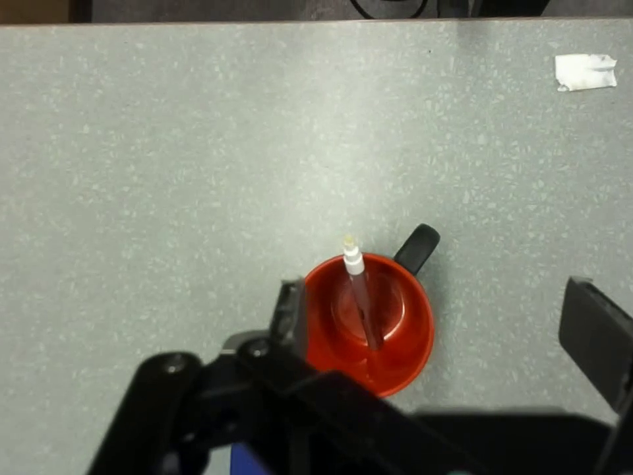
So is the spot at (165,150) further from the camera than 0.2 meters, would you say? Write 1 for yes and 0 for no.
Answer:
1
